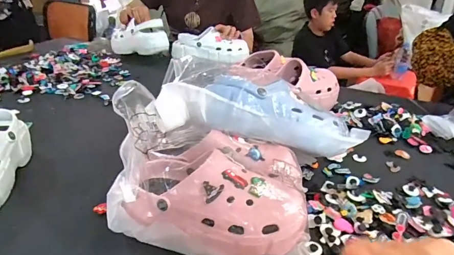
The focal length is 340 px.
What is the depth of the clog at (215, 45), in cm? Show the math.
Opposite edges: (171, 44), (249, 50)
Actual size ~ 26.4 cm
Size in pixels = sqrt((249 - 171)**2 + (50 - 44)**2) = 78 px
Distance from the camera = focal length * actual size / size in pixels = 340 * 26.4 / 78 = 115.1 cm
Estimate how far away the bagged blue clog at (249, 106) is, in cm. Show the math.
Opposite edges: (157, 97), (370, 132)
Actual size ~ 35.0 cm
Size in pixels = sqrt((370 - 157)**2 + (132 - 97)**2) = 216 px
Distance from the camera = focal length * actual size / size in pixels = 340 * 35.0 / 216 = 55.1 cm
